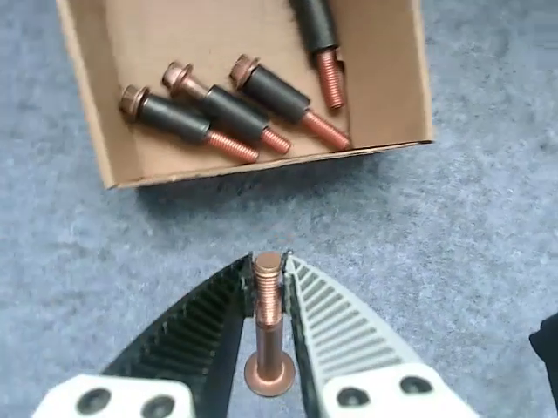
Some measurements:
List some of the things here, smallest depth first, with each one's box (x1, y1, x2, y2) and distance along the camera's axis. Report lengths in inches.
- black plastic part: [104, 254, 254, 418], 3.6 in
- bolt with black sleeve: [119, 85, 259, 163], 7.8 in
- black plastic part: [138, 94, 210, 144], 7.9 in
- bolt with black sleeve: [230, 55, 350, 151], 8.0 in
- black plastic part: [242, 65, 310, 125], 8.1 in
- black plastic part: [201, 85, 269, 143], 8.1 in
- black plastic part: [289, 0, 339, 57], 8.2 in
- bolt with black sleeve: [289, 0, 344, 110], 8.2 in
- bolt with black sleeve: [162, 62, 291, 154], 8.2 in
- cardboard box: [58, 0, 432, 187], 8.3 in

